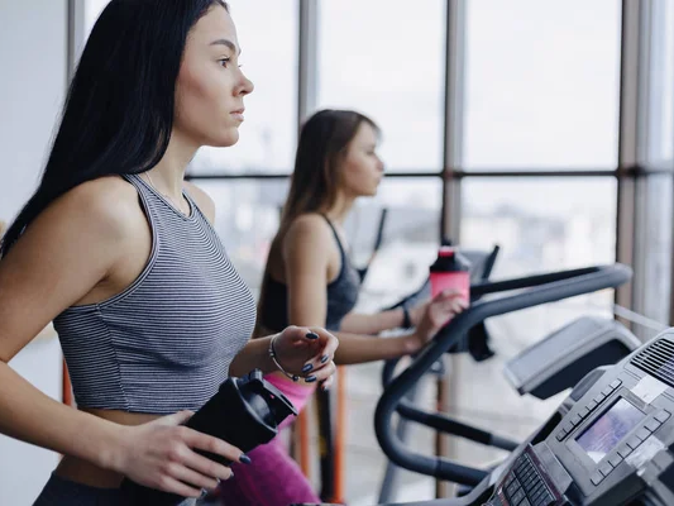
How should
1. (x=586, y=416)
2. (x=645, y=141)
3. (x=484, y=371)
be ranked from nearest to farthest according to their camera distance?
(x=586, y=416), (x=645, y=141), (x=484, y=371)

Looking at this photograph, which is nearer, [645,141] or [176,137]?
[176,137]

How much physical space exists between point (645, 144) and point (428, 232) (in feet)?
3.29

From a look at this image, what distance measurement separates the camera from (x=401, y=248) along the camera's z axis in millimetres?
3792

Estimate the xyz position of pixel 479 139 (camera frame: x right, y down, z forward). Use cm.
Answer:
(61, -49, 341)

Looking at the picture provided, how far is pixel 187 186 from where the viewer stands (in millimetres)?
1476

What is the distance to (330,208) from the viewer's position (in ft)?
7.25

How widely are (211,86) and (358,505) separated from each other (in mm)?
2897

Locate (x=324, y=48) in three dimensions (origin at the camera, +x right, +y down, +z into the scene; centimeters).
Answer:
(-6, -96, 373)

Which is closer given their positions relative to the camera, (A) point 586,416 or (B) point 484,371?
(A) point 586,416

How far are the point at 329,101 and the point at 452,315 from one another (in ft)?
7.11

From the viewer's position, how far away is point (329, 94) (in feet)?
12.3

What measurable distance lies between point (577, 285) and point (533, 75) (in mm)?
1905

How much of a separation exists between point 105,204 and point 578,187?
257 cm

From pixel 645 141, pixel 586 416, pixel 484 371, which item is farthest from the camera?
pixel 484 371

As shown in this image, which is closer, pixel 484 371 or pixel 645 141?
pixel 645 141

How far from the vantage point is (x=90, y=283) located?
102cm

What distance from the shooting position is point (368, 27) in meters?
3.66

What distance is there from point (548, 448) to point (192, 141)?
0.70 metres

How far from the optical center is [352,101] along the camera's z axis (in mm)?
3728

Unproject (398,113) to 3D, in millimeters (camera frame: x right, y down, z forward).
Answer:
(281, -634, 3610)

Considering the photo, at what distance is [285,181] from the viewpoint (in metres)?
3.85

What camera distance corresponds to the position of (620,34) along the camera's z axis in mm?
3126
